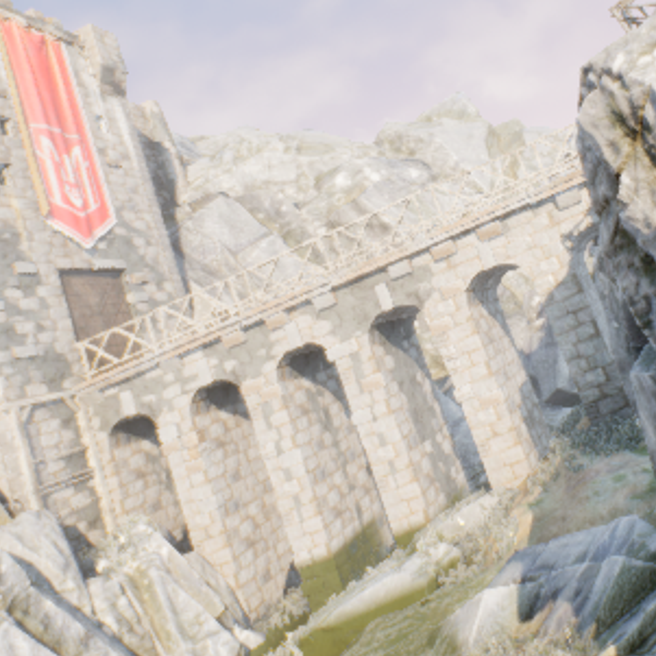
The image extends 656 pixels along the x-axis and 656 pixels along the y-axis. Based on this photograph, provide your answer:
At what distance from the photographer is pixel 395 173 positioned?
3866cm

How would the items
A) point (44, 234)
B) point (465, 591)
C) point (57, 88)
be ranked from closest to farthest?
point (465, 591)
point (44, 234)
point (57, 88)

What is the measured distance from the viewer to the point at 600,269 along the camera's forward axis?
13.8 m

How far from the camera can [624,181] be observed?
29.0 ft

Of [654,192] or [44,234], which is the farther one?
[44,234]

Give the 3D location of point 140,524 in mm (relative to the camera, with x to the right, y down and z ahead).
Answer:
(-4998, 5268, 22497)

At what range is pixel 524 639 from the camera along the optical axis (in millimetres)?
10749

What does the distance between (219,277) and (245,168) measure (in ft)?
28.0

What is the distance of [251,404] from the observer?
21.4 metres

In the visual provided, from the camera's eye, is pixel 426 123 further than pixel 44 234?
Yes

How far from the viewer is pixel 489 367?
18261mm

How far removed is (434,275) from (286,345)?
15.8 ft

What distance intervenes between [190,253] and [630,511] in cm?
2523

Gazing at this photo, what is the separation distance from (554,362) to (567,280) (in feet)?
44.1

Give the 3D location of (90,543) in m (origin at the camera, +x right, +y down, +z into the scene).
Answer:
(-6.38, 5.79, 22.85)

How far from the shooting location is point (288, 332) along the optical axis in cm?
2064

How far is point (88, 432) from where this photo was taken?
2364 centimetres

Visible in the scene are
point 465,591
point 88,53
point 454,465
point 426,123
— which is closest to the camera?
point 465,591

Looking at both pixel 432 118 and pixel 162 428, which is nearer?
pixel 162 428

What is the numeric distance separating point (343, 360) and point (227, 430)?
5387 mm

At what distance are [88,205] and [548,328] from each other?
19589 millimetres

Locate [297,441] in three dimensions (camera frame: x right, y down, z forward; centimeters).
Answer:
(-64, 298, 2094)

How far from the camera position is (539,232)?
57.0 feet
